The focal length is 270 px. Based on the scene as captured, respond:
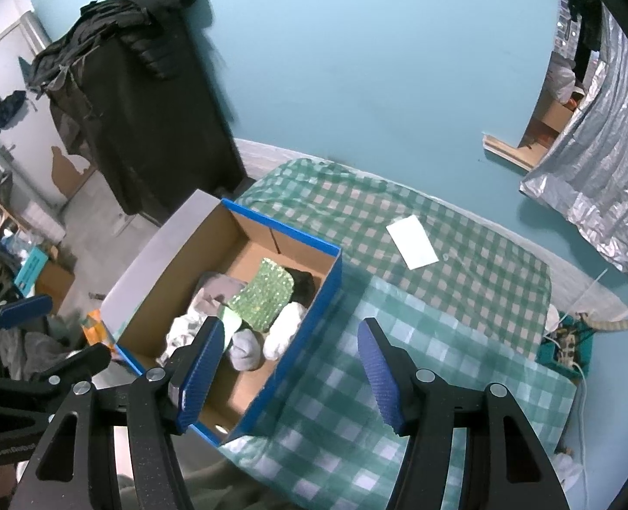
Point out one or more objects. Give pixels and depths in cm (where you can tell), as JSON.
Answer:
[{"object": "white sock roll", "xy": [284, 328], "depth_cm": 38.4}, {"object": "grey sock ball", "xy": [245, 350], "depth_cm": 36.9}, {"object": "power strip", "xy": [567, 347]}, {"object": "green sparkly sponge", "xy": [264, 295], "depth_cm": 41.7}, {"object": "grey cloth", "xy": [218, 295], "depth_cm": 43.0}, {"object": "white paper", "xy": [413, 241], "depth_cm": 85.2}]

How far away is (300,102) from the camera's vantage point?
822 mm

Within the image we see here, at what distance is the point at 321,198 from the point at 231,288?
25.62 inches

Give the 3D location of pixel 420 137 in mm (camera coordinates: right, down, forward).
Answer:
(330, -357, 716)

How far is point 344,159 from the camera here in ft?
3.18

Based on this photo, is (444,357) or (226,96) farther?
(226,96)

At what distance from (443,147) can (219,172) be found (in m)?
0.97

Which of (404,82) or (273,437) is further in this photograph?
(404,82)

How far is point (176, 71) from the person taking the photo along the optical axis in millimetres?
679

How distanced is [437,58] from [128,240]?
73.38 inches

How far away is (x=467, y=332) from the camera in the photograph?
392 mm

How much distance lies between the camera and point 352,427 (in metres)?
0.34

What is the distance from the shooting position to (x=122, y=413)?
57 mm

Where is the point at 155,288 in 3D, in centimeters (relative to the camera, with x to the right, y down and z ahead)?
(-24.4, 5.3, 36.1)

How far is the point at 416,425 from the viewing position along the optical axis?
6.6 cm

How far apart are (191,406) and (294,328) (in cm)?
31.3

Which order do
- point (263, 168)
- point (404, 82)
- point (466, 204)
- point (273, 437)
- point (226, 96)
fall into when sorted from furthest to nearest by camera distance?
point (263, 168) → point (226, 96) → point (466, 204) → point (404, 82) → point (273, 437)

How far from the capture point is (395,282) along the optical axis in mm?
793
